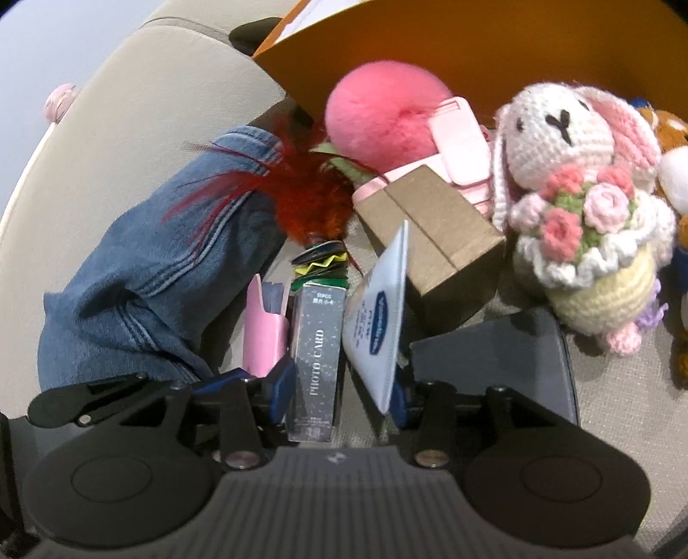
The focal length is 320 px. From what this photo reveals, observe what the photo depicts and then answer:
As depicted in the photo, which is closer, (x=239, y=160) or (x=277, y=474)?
(x=277, y=474)

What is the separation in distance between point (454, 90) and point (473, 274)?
0.122 meters

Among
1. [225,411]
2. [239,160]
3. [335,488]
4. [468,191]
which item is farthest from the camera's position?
[239,160]

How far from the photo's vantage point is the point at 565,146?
9.5 cm

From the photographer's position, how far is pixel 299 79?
0.182m

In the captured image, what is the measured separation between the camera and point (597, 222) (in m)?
0.076

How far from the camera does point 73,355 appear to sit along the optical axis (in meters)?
0.143

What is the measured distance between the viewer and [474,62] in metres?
0.138

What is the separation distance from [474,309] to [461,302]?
1.8 cm

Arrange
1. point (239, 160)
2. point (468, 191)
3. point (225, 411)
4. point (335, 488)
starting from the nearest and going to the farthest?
point (335, 488) → point (225, 411) → point (468, 191) → point (239, 160)

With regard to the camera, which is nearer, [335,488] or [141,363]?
[335,488]

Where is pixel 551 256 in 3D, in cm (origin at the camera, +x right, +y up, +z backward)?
(6.9, 1.1, -9.1)

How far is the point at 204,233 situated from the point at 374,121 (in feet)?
0.417

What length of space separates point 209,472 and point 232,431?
1.6 cm

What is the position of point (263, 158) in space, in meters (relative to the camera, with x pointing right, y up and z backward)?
(-0.057, 0.092, -0.207)

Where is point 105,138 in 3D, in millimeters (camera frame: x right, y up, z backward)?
(-241, 152, -230)

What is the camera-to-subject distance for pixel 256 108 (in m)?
0.271

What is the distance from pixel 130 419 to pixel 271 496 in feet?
0.148

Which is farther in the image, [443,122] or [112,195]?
[112,195]

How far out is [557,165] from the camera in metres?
0.101

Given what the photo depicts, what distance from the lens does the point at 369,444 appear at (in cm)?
16.8

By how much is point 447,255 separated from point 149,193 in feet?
0.892

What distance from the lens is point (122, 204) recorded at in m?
0.246
